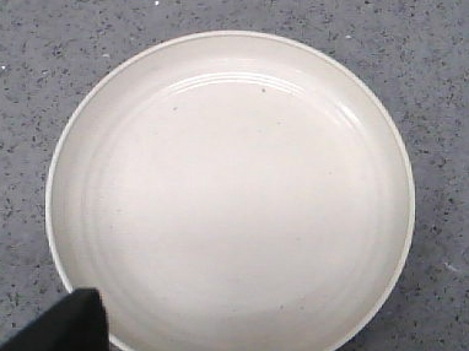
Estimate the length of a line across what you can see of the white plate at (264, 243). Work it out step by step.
Physical size ≈ 19.8 cm
Edges: (116, 68), (346, 341)
Size in the image = √((346 − 116)² + (341 − 68)²) = 357 px
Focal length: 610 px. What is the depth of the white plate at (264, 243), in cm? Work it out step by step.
Distance = focal length × physical size / size in the image = 610 × 19.8 / 357 = 33.8 cm
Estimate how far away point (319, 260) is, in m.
0.34
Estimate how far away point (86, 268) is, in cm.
31.8
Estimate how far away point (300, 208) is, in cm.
35.1
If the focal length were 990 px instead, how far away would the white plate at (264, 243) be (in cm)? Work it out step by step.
Distance = focal length × physical size / size in the image = 990 × 19.8 / 357 = 54.9 cm
